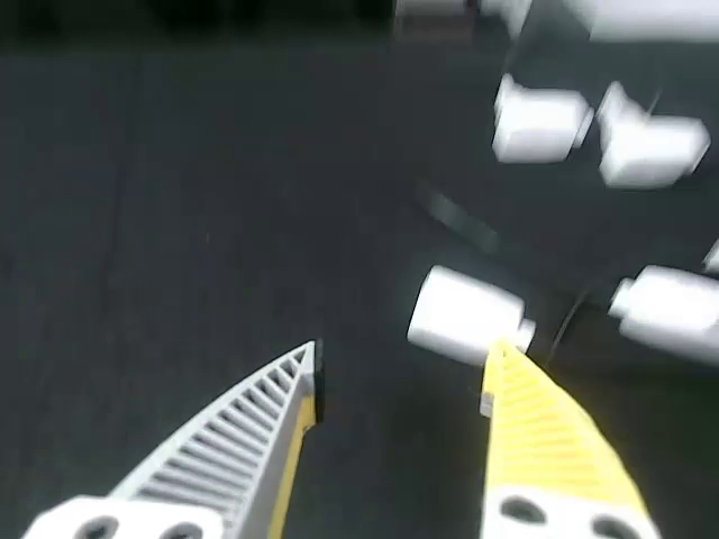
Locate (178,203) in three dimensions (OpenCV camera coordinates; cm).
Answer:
(-12.4, -4.4, 35.0)

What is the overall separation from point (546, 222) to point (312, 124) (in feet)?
0.640

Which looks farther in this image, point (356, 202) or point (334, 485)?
point (356, 202)

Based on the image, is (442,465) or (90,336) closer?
(442,465)

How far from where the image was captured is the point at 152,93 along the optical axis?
1.430 feet

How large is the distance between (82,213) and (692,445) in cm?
37.9

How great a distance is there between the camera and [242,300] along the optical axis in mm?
298

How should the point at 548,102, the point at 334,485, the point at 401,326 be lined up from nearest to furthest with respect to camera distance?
the point at 334,485 < the point at 401,326 < the point at 548,102

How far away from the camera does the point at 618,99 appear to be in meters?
0.402

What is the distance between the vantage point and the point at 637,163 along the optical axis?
1.128ft

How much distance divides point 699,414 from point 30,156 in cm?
46.3

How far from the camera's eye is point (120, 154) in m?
0.386

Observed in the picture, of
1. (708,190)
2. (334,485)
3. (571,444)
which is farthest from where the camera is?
(708,190)

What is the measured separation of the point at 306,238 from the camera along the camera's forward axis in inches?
12.92

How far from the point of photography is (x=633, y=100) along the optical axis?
40.4cm

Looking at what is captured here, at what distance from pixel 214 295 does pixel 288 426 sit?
21.1 centimetres

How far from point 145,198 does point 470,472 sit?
273mm

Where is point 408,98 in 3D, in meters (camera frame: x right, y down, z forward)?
(0.042, -0.141, 0.420)

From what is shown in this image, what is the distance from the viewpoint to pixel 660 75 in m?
0.423

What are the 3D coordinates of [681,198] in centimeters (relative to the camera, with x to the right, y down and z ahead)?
(21.3, -4.6, 33.6)

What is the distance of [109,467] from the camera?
0.790ft

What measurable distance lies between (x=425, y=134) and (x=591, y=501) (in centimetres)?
34.5

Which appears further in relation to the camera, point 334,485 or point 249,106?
point 249,106
